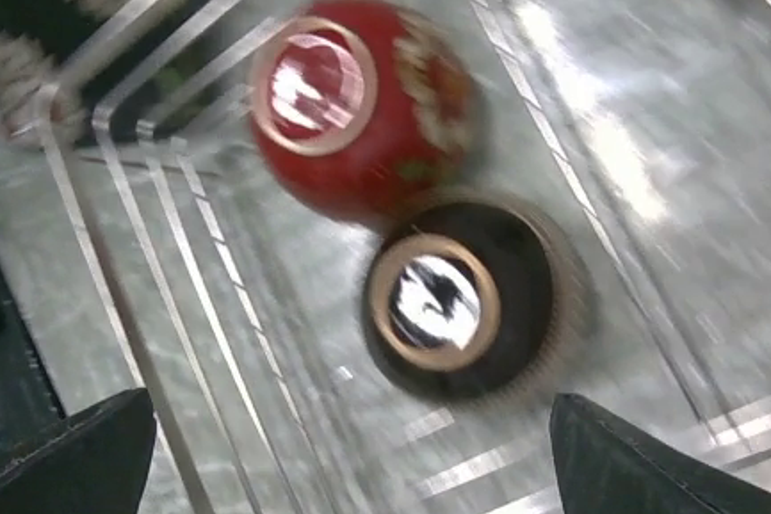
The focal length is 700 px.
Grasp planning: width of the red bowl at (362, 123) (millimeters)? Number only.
101

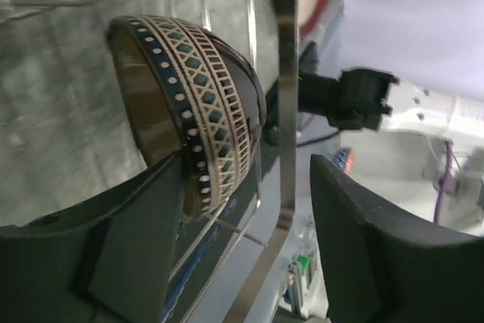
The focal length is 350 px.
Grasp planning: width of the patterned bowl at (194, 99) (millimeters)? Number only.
64

